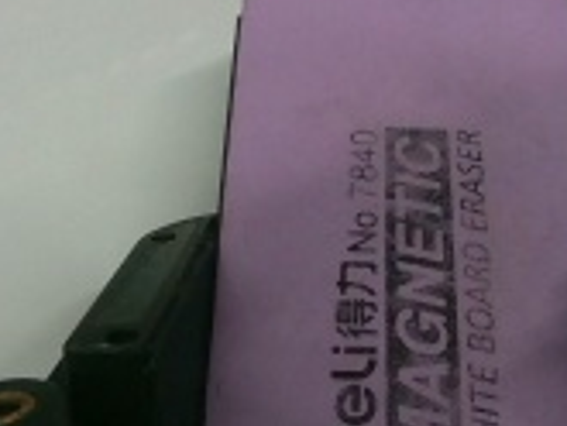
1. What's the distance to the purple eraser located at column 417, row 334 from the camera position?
approx. 3.1 in
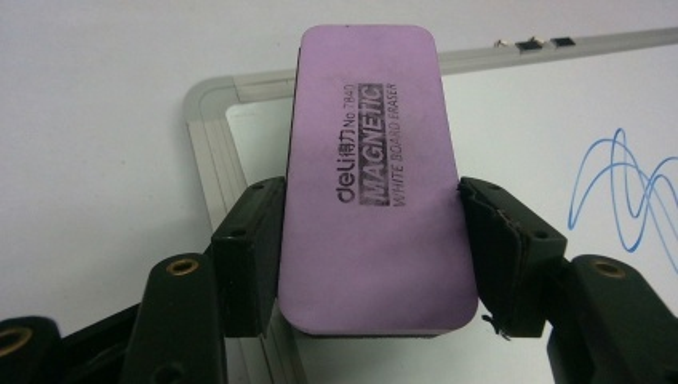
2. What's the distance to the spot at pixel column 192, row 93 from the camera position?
approx. 6.2 in
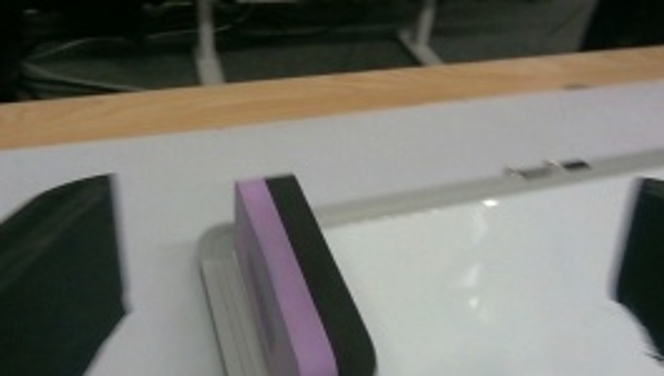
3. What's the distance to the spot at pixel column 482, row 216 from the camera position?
approx. 12.5 in
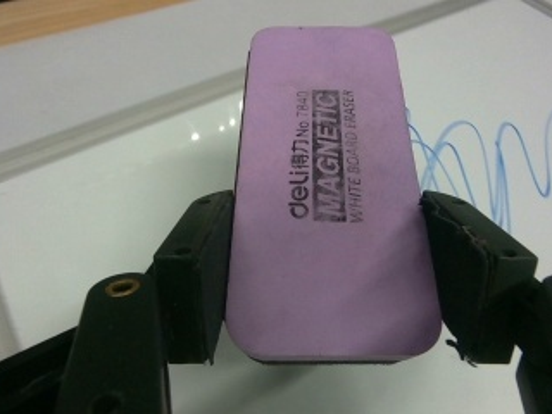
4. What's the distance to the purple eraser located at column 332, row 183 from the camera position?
approx. 3.5 in
